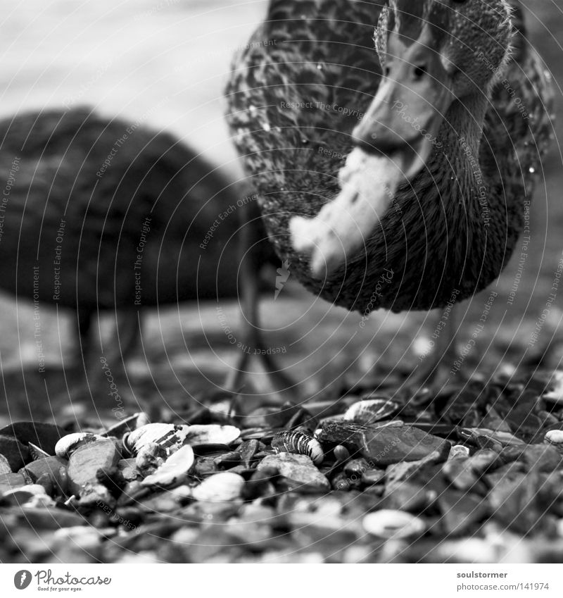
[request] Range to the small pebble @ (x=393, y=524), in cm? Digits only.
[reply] 34.0
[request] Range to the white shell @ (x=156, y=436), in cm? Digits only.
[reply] 38.8
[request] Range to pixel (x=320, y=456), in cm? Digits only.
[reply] 37.6
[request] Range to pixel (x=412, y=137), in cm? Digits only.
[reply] 35.3
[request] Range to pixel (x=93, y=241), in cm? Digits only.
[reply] 50.9
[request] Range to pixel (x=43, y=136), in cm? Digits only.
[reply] 50.2
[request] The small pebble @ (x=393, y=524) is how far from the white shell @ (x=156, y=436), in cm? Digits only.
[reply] 10.5
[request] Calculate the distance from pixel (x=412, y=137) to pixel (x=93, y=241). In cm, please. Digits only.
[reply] 21.6
